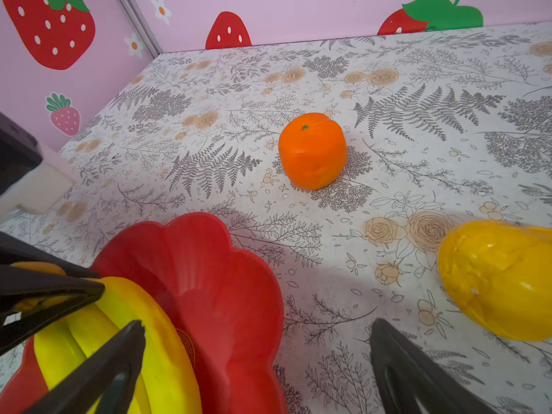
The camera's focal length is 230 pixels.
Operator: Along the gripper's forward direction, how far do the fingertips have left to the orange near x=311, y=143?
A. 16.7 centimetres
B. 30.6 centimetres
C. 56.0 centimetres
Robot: A.
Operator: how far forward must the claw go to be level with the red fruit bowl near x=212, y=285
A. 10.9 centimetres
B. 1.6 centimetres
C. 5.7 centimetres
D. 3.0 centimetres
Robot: A.
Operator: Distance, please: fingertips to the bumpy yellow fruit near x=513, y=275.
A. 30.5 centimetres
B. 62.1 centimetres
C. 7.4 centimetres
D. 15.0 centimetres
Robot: D.
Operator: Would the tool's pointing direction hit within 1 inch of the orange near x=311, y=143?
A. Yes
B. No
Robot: B.
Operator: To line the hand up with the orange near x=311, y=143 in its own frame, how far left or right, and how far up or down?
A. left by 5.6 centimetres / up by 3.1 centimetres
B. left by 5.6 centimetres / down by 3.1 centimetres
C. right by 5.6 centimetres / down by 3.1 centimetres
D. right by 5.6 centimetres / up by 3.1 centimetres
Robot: D.
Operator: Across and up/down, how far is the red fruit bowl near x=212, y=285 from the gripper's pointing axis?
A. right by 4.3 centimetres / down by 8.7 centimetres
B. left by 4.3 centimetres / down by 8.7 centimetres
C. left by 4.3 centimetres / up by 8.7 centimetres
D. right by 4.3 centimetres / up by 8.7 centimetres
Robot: B.
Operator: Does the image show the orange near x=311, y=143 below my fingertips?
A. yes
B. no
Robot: B.
